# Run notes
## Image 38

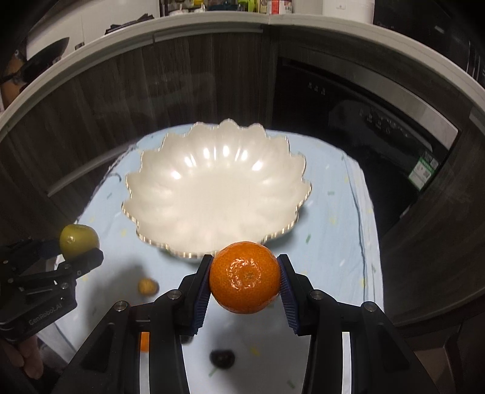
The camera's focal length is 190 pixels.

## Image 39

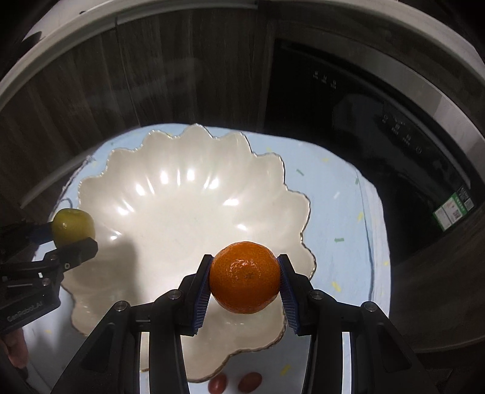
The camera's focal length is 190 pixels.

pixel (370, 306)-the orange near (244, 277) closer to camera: Pixel (370, 306).
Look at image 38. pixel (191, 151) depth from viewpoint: 349mm.
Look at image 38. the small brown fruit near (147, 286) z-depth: 205mm.
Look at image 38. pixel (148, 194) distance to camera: 285mm.
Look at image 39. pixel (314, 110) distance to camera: 383mm.
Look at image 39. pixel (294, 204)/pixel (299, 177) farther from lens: Pixel (299, 177).
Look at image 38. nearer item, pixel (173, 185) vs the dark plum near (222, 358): The dark plum near (222, 358).
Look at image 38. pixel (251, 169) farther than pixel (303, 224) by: 59mm.
